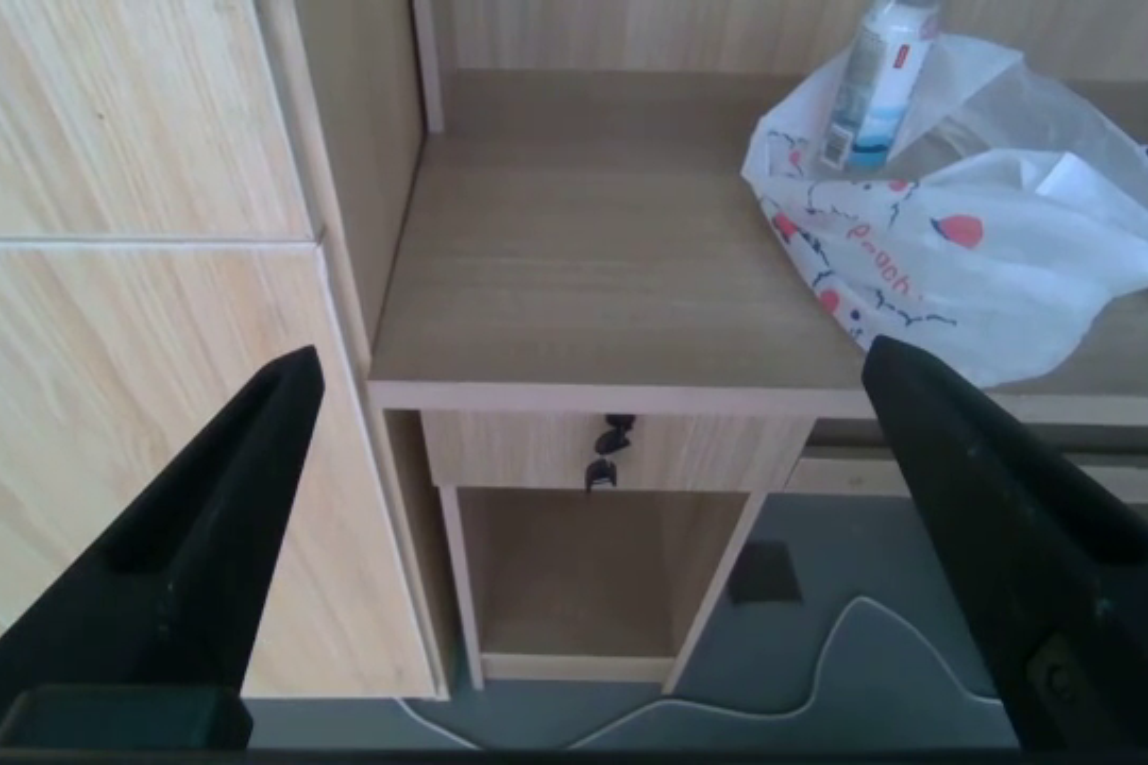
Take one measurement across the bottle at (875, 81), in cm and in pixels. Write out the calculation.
Physical size ≈ 5.0 cm
Endpoints: (845, 70), (911, 95)
Apparent size = √((911 − 845)² + (95 − 70)²) = 71 px
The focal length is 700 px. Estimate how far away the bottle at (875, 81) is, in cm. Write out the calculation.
Depth = focal length × physical size ÷ apparent size = 700 × 5.0 ÷ 71 = 49.3 cm
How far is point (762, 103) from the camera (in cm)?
69.9
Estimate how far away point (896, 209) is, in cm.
44.2
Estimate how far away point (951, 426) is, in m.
0.101
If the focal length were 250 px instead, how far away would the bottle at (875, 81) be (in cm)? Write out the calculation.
Depth = focal length × physical size ÷ apparent size = 250 × 5.0 ÷ 71 = 17.6 cm
